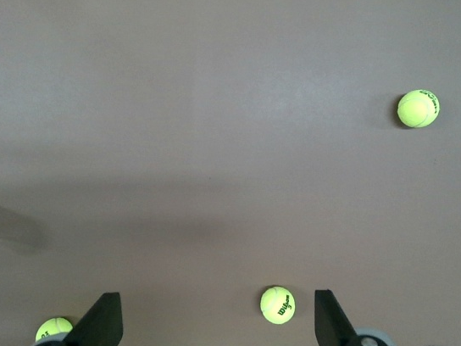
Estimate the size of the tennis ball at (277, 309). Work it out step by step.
Real span ≈ 6.6 cm
Opposite edges: (277, 287), (277, 323)
Span in pixels = 323 - 287 = 36 px
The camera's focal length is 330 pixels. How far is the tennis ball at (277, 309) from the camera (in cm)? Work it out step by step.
Depth = focal length · real span / span in pixels = 330 · 6.6 / 36 = 60.5 cm
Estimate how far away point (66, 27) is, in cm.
61.8
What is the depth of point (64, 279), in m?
0.69
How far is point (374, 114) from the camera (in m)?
0.62
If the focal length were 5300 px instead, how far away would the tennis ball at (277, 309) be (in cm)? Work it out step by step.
Depth = focal length · real span / span in pixels = 5300 · 6.6 / 36 = 971.7 cm
